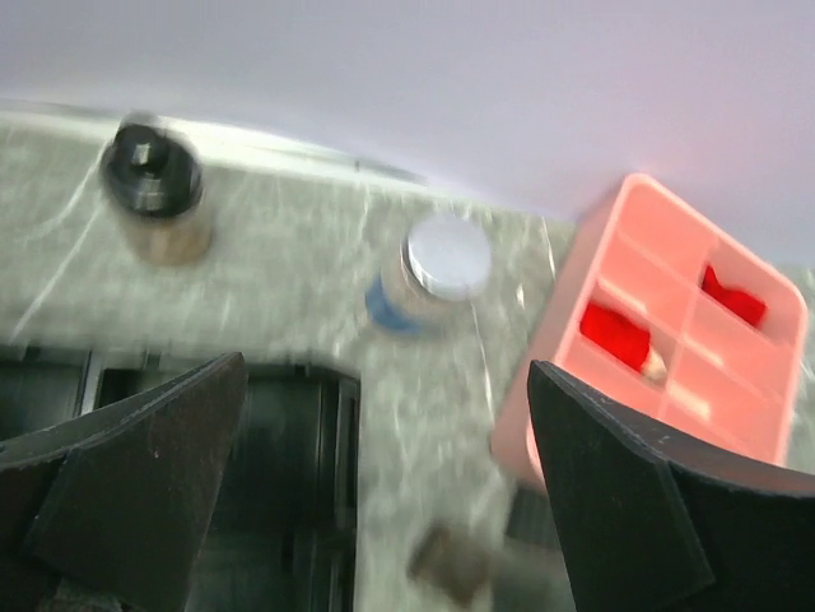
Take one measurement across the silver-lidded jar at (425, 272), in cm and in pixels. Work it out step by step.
Actual span ≈ 6.2 cm
Edge pixels: (391, 250), (469, 302)
Span in the image = √((469 - 391)² + (302 - 250)²) = 94 px
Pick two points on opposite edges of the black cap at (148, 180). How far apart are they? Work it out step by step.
Actual span ≈ 5.2 cm
Edge pixels: (130, 212), (172, 141)
Span in the image = √((172 - 130)² + (212 - 141)²) = 82 px
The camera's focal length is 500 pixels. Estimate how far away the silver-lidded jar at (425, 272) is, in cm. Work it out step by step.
Distance = focal length × actual span / span in the image = 500 × 6.2 / 94 = 33.0 cm
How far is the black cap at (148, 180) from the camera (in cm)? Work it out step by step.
Distance = focal length × actual span / span in the image = 500 × 5.2 / 82 = 31.7 cm
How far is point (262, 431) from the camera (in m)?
0.387
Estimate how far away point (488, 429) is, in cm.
44.8
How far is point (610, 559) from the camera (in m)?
0.088
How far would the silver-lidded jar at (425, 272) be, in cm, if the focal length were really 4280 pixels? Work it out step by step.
Distance = focal length × actual span / span in the image = 4280 × 6.2 / 94 = 282.3 cm
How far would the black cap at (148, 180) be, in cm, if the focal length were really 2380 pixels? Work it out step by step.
Distance = focal length × actual span / span in the image = 2380 × 5.2 / 82 = 150.9 cm
